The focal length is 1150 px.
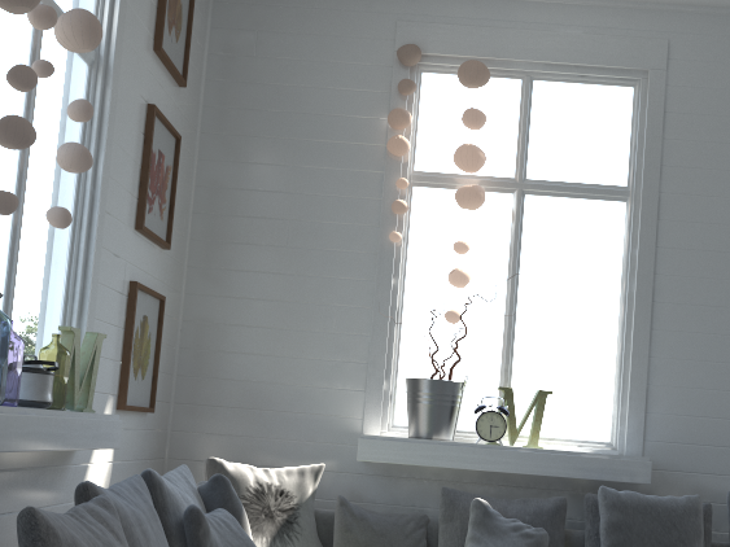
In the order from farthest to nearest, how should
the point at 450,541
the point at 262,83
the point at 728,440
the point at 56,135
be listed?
the point at 262,83, the point at 728,440, the point at 450,541, the point at 56,135

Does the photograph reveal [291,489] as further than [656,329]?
No

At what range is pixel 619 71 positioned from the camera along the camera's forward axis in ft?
20.6

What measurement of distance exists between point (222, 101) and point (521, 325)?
6.69ft

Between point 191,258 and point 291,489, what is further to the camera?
point 191,258

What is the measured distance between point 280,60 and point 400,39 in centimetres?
66

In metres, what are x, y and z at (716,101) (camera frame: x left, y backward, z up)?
(-1.90, -6.22, 0.93)

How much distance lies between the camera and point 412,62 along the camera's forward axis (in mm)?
6284

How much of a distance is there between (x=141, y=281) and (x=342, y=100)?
1635 mm

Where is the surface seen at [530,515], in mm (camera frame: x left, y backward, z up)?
(-809, -5521, -1178)

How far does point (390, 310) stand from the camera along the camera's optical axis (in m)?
6.18

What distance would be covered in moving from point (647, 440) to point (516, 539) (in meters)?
1.11

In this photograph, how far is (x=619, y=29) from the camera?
6312mm

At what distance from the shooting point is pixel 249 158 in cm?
632

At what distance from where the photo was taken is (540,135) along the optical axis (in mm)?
6321

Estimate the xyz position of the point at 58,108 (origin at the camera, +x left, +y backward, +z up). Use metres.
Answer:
(1.13, -4.35, 0.61)

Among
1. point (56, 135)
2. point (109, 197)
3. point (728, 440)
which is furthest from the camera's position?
point (728, 440)

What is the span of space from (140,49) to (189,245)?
1.41 m

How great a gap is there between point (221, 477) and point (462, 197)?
7.22 feet

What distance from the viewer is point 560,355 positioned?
20.1 feet

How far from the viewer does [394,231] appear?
6.21m

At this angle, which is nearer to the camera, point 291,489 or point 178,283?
point 291,489

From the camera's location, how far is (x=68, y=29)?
396 centimetres
